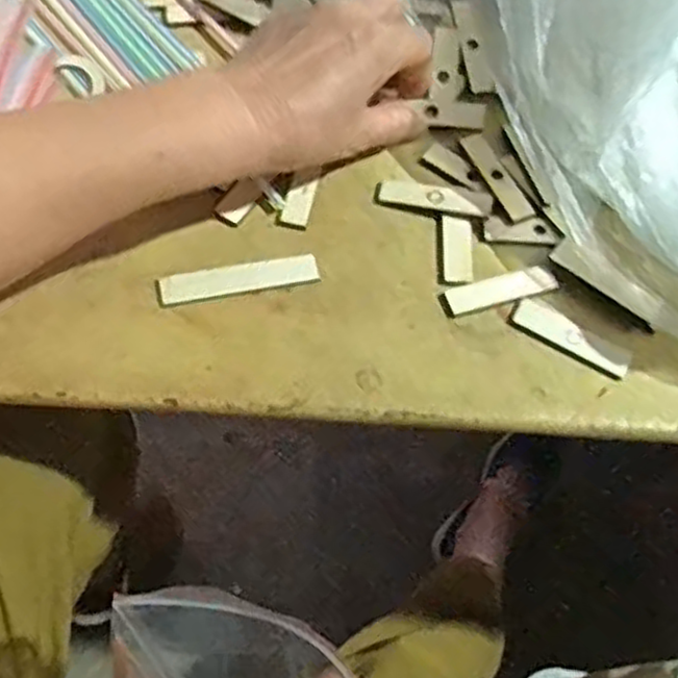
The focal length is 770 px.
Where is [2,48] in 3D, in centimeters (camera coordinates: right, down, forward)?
(-18.5, -16.0, 42.5)

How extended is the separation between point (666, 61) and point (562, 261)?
0.10 m

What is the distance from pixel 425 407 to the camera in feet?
1.21

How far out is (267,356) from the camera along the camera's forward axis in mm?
375

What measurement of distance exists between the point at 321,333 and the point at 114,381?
0.10 metres

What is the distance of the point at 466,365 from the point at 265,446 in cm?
75.8

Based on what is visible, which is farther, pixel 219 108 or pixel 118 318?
pixel 118 318

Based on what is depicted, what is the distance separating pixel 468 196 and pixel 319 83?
0.340ft

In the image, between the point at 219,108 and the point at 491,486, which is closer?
the point at 219,108

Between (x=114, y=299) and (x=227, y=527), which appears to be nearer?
(x=114, y=299)

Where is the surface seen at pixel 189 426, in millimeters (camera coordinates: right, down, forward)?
(-214, 125, 1095)

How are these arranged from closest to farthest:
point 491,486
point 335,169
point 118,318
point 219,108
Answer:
point 219,108, point 118,318, point 335,169, point 491,486

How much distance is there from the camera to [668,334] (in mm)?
393

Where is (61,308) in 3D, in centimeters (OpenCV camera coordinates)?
(-13.7, -1.5, 38.0)

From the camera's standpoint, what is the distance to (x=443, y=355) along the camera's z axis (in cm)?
38.3

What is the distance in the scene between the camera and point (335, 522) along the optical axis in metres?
1.09

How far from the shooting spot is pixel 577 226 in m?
0.39

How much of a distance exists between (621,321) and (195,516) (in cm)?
81.5

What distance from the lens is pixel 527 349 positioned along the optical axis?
391mm

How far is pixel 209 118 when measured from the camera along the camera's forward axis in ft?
1.12

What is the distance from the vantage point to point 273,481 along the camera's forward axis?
1.11 metres

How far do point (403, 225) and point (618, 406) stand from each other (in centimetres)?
14.3

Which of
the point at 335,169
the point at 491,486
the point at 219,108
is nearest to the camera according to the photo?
the point at 219,108
